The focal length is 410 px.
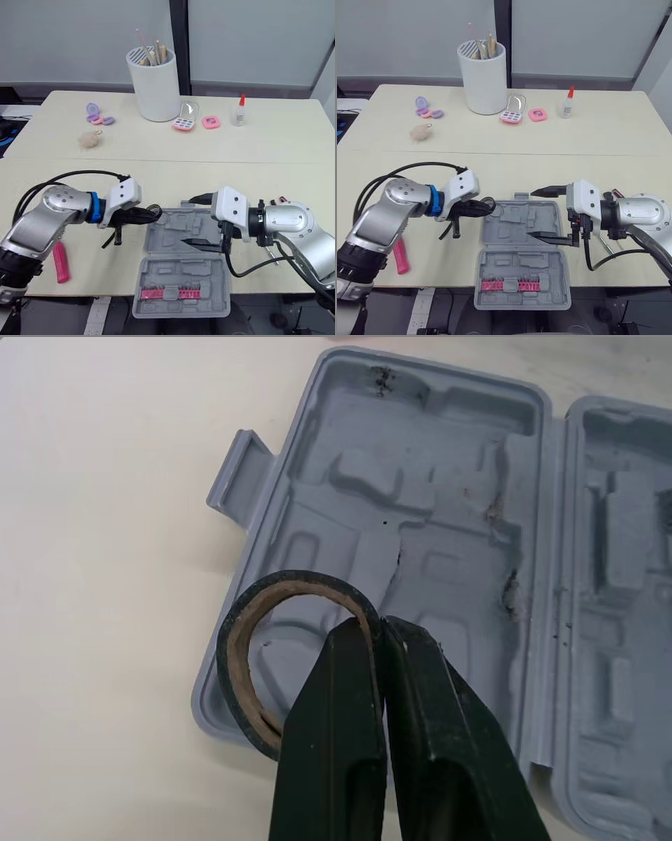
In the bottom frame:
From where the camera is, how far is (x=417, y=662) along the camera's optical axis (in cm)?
7.4

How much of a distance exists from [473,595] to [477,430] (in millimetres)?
92

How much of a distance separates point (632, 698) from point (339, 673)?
150 mm

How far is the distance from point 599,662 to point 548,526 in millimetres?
60

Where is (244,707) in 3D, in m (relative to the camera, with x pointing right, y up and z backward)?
(-0.020, -0.025, -0.087)

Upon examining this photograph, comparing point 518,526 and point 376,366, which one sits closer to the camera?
point 518,526

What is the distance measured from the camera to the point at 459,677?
0.239ft

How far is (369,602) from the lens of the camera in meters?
0.09

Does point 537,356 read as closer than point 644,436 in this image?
No

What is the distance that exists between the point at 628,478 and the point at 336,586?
175 mm

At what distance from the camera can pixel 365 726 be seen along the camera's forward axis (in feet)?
0.20

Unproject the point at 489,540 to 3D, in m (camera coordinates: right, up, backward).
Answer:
(0.067, 0.022, -0.184)

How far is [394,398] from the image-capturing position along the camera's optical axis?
0.22m

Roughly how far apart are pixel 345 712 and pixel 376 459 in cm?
15.1

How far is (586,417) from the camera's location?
20.2 centimetres

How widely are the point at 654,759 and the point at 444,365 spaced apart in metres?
0.20

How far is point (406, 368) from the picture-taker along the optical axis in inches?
8.34

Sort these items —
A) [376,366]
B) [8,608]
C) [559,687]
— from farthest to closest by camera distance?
[376,366] → [8,608] → [559,687]

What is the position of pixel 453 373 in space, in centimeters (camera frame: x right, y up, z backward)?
(5.9, 11.1, -21.0)

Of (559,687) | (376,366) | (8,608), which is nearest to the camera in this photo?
(559,687)

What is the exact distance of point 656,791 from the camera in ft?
0.50

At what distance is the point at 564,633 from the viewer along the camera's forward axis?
0.16 m

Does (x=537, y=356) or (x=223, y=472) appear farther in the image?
(x=537, y=356)
